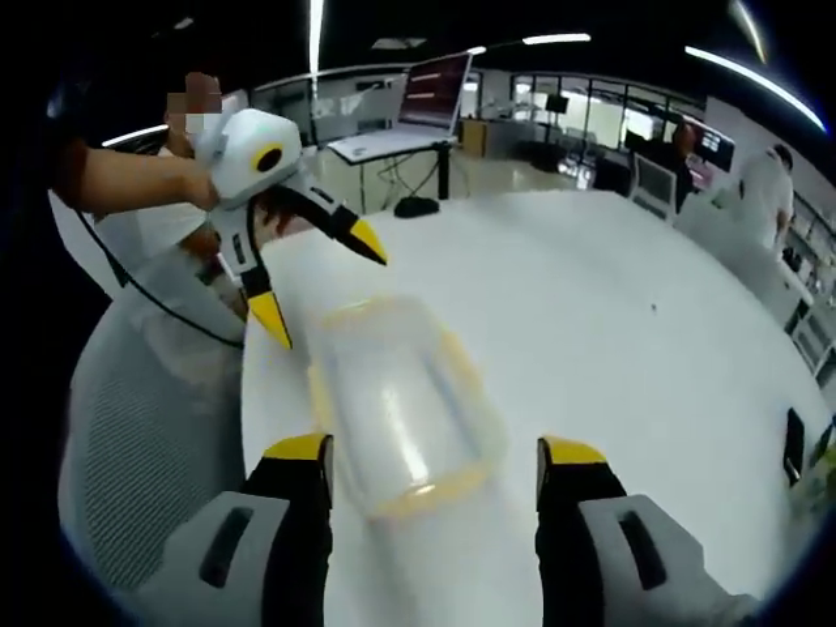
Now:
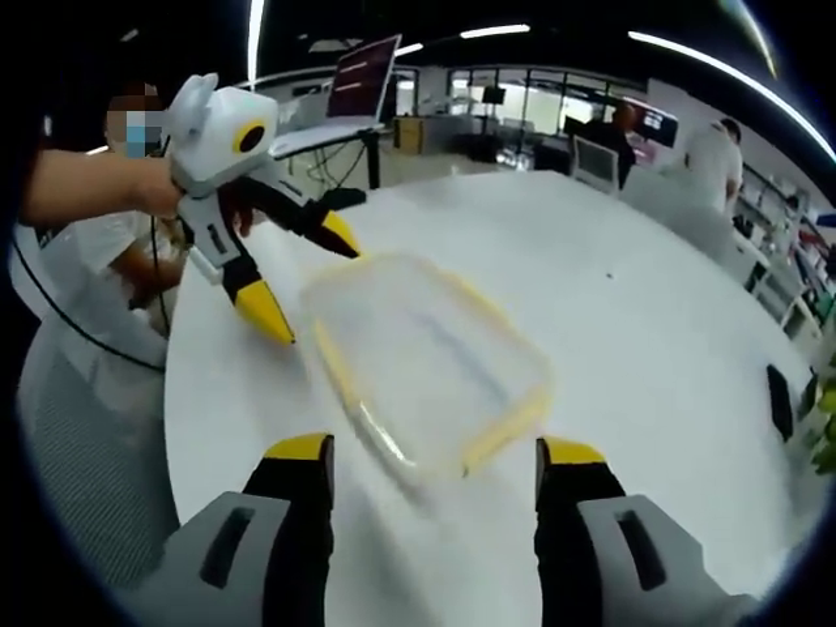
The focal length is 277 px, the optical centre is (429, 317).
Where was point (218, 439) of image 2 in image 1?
[300, 415]
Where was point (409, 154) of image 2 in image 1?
[473, 157]
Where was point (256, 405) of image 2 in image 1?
[340, 389]
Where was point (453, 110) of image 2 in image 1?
[517, 116]
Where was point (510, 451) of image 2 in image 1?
hidden
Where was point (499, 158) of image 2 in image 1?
[561, 168]
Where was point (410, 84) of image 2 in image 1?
[474, 86]
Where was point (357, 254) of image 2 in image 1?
moved
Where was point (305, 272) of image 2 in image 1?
[385, 275]
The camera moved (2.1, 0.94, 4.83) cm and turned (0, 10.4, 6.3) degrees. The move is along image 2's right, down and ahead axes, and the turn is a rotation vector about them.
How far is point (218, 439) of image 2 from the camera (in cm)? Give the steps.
Match in image 1: (300, 415)
Lens distortion: too large to triangulate
Estimated depth ≈ 16.6 cm
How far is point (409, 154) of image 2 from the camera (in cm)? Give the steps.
Match in image 1: (473, 157)
Lens distortion: too large to triangulate
Estimated depth ≈ 426.5 cm
